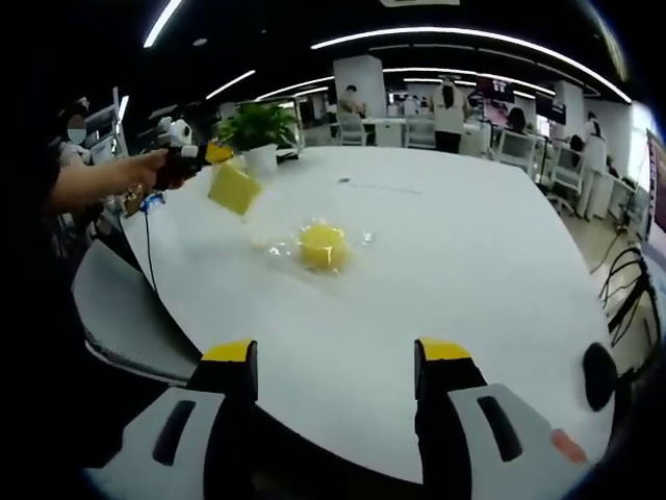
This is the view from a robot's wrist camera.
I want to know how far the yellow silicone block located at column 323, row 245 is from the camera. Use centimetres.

About 33.0cm from the camera.

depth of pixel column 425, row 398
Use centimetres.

It's roughly 6.9cm from the lens.

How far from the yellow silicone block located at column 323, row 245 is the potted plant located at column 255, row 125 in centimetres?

I'd say 70.8cm.

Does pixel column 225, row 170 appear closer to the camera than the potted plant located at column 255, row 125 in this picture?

yes

